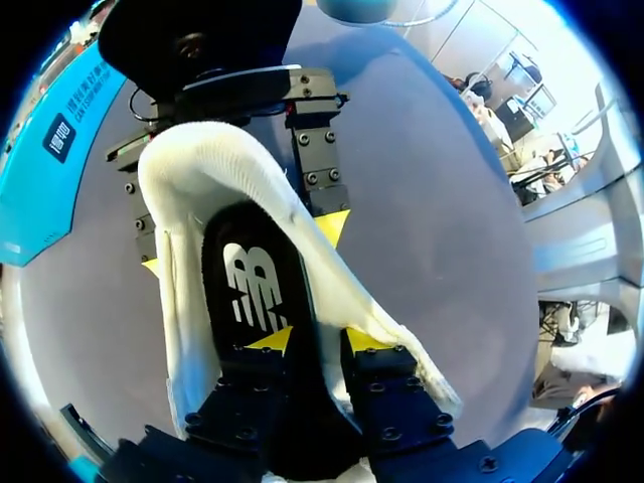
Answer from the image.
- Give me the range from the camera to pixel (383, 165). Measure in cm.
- 19.1 cm
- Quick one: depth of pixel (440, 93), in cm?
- 25.6 cm
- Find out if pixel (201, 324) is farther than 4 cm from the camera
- yep
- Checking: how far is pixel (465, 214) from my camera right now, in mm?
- 199 mm
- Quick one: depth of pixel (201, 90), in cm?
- 6.4 cm
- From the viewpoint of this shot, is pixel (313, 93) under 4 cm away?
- nope
